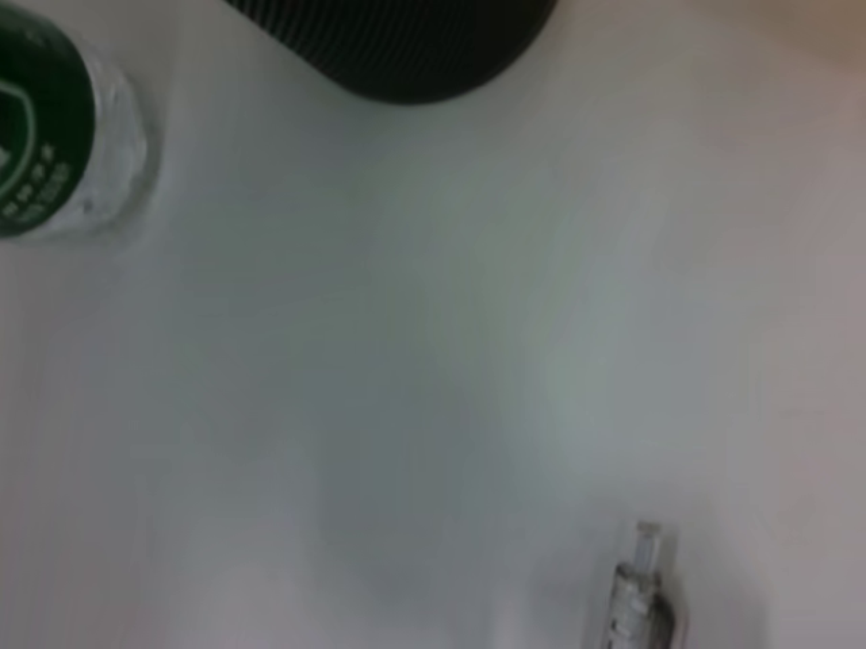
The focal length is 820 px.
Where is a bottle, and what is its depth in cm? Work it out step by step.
Position in the image: (73, 141)
Endpoints: (74, 38), (74, 234)
Apparent span = 234 - 38 = 196 px
Actual span ~ 4.9 cm
Distance from the camera = focal length * actual span / apparent span = 820 * 4.9 / 196 = 20.5 cm
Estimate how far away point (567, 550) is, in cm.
20.4
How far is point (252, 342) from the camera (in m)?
0.225
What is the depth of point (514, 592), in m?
0.208
